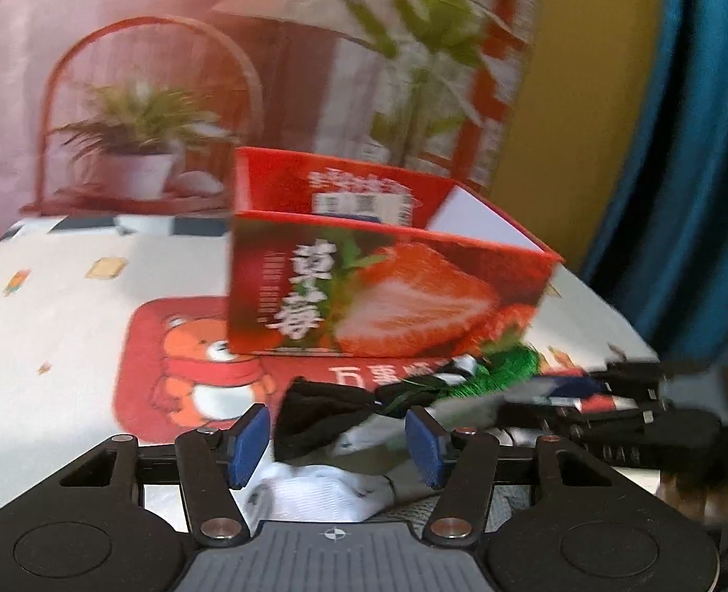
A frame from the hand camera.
Of the two, point x=26, y=224 and point x=176, y=157, the one nearest the camera is point x=26, y=224.
Measured from the camera, point x=476, y=108 is 28.3 inches away.
The camera's distance to point x=216, y=68 comes out to 21.3 inches.
From where the picture was taken, point x=35, y=107 is about 17.4 inches away.
Between point x=642, y=235 and point x=502, y=262, the one more in the foreground is point x=502, y=262.
